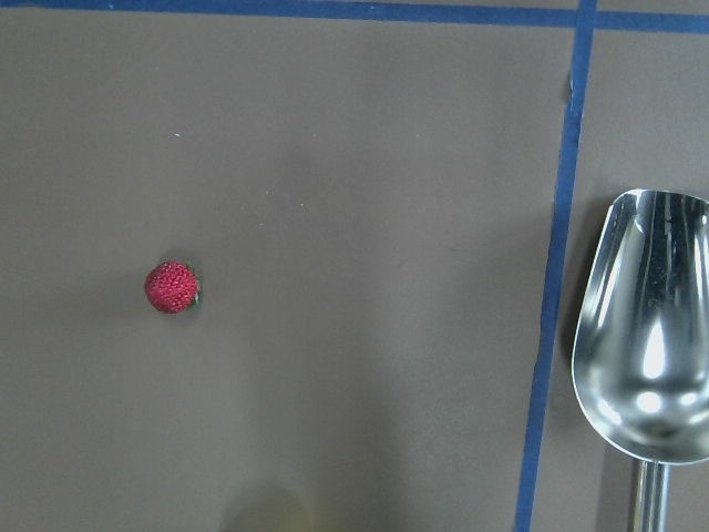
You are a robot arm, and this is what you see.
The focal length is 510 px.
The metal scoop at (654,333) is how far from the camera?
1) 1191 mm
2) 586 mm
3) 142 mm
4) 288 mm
4
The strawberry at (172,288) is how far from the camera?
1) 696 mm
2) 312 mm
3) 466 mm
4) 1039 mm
2
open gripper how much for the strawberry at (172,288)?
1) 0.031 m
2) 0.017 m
1
